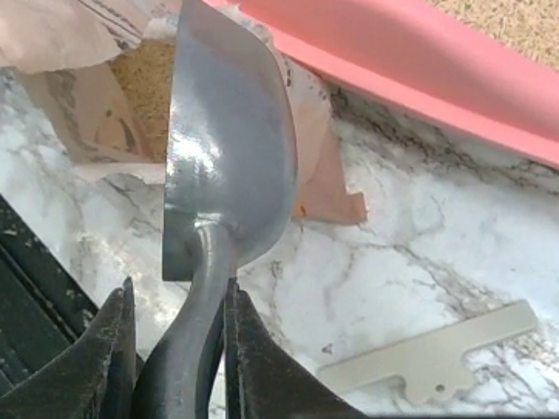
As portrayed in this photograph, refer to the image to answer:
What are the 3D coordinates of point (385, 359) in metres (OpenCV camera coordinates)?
(0.072, 0.104, 0.427)

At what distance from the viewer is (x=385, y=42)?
1.139 ft

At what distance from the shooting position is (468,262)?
437 mm

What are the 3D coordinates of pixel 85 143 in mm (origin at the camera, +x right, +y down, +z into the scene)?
(-101, -34, 306)

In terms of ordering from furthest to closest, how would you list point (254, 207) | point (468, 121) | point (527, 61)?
1. point (468, 121)
2. point (527, 61)
3. point (254, 207)

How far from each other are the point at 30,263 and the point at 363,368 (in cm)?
29.2

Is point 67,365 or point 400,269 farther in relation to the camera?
point 400,269

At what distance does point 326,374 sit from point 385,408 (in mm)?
45

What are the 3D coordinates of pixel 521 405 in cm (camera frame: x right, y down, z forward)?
(15.9, 13.0, 41.6)

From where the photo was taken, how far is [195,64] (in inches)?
6.90

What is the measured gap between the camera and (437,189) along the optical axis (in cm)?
44.9

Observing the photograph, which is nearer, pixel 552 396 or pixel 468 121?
pixel 468 121

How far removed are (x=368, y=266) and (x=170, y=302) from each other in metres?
0.152

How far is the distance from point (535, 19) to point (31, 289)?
0.439 m

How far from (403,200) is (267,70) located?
0.278 metres

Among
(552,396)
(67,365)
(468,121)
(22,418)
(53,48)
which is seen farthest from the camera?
(552,396)

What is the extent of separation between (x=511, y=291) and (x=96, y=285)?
1.014 feet

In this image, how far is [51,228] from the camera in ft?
1.618

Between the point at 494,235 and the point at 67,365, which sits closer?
the point at 67,365

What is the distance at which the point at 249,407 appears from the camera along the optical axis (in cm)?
7.7

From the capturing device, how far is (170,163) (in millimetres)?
165

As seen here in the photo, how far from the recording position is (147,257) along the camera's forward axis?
0.476 metres

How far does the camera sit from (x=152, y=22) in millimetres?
313
